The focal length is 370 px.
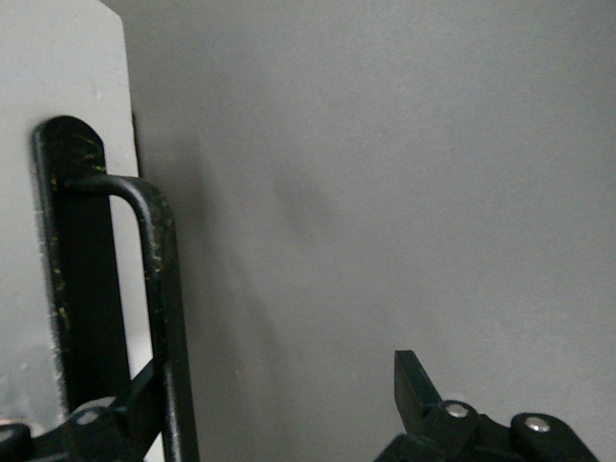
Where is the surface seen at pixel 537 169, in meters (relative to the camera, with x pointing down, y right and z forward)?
(-0.044, 0.151, 0.247)

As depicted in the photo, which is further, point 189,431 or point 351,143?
point 351,143

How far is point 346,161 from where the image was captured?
26.6 cm

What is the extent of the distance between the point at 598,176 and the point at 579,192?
0.58 inches

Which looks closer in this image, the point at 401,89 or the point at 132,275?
the point at 132,275

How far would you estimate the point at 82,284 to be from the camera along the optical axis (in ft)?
0.455

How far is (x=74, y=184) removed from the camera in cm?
13.3

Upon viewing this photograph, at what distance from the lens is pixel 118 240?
0.158 meters

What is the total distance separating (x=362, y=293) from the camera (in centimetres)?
27.3

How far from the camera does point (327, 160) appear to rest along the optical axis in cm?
26.9

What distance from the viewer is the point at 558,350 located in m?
0.255

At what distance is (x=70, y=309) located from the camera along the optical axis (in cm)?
13.3

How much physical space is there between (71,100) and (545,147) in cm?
26.8

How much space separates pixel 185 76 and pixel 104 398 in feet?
0.753

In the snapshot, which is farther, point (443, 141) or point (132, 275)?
point (443, 141)

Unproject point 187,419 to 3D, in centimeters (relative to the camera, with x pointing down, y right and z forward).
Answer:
(6.7, -4.5, 13.4)

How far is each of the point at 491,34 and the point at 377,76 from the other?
0.254ft

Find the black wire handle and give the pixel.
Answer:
[159, 290]
